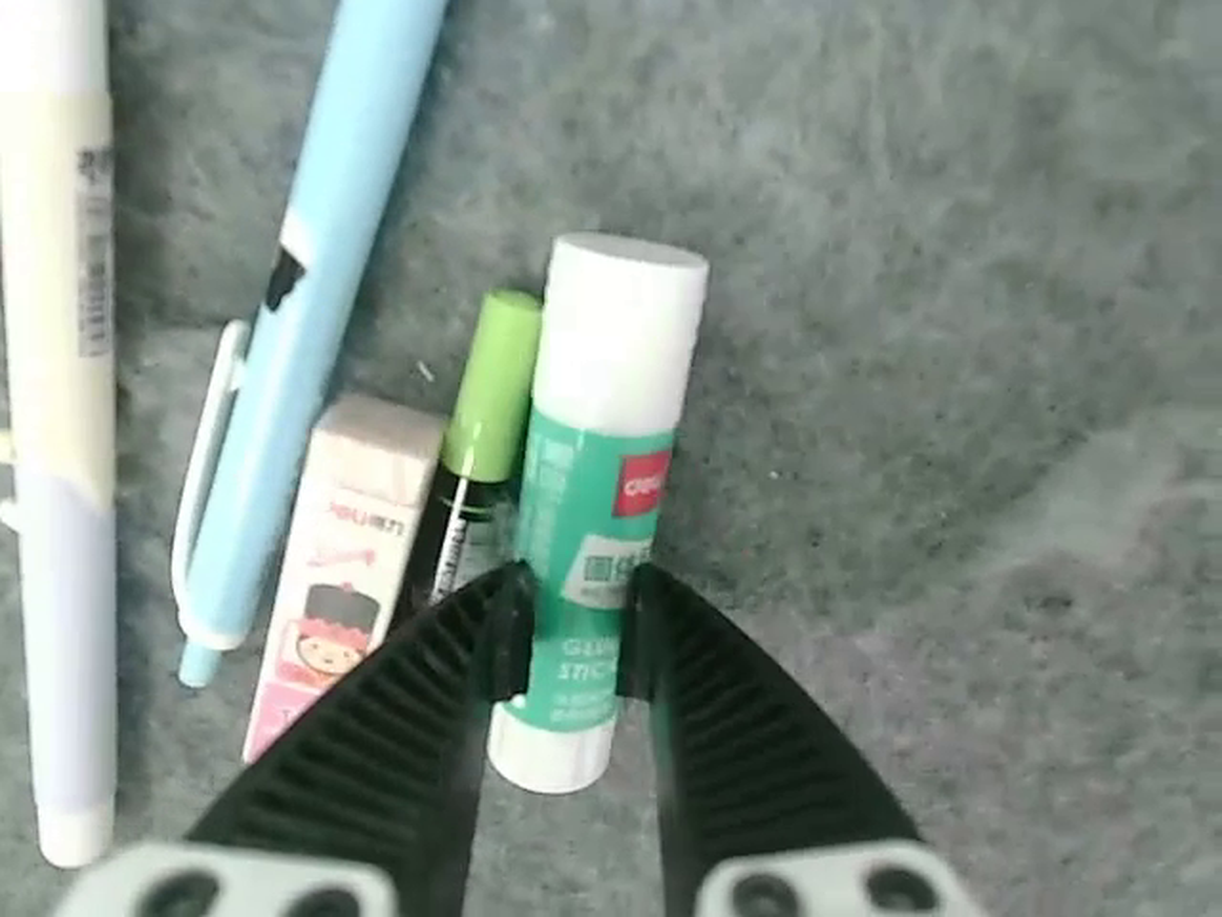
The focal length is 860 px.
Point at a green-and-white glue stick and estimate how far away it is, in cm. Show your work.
Position in the image: (596, 461)
Edge pixels: (520, 504), (655, 526)
Size in pixels = sqrt((655 - 520)^2 + (526 - 504)^2) = 137 px
Physical size ≈ 1.9 cm
Depth = focal length * physical size / size in pixels = 860 * 1.9 / 137 = 11.9 cm
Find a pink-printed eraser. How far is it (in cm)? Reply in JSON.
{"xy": [340, 545], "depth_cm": 11.9}
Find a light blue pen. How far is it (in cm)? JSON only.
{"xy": [316, 325], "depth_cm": 11.1}
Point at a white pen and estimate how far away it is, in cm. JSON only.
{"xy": [56, 383], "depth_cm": 11.6}
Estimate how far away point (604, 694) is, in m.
0.124
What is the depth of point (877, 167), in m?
0.113
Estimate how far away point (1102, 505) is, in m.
0.130
